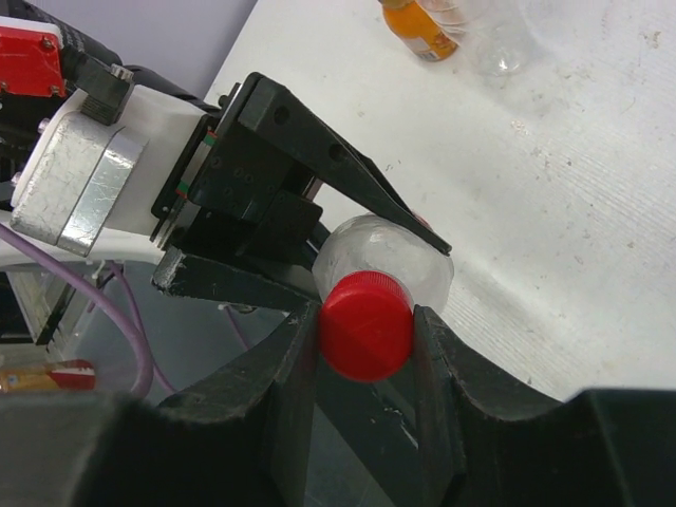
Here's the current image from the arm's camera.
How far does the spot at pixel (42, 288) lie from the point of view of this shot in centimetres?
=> About 101.4 centimeters.
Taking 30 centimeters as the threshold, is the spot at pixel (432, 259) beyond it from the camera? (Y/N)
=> N.
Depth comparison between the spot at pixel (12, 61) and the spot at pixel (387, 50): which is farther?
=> The spot at pixel (387, 50).
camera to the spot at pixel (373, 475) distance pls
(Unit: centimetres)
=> About 51.7 centimeters.
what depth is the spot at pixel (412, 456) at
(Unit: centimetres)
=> About 49.1 centimeters.
